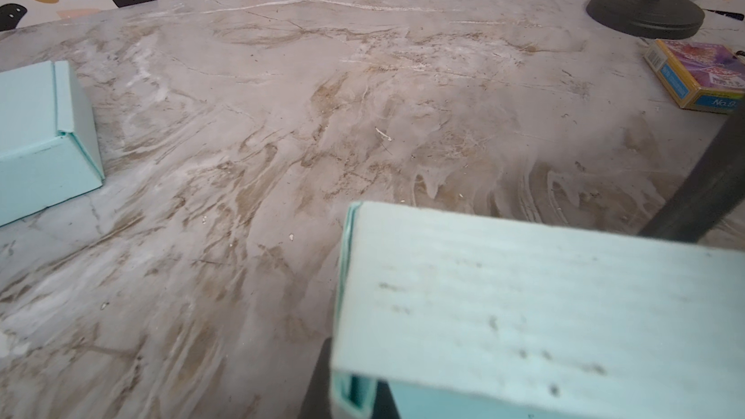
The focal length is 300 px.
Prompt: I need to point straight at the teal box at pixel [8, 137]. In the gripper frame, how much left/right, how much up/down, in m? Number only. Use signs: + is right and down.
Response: [-0.20, -0.03]

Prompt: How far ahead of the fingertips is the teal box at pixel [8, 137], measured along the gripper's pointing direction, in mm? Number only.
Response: 118

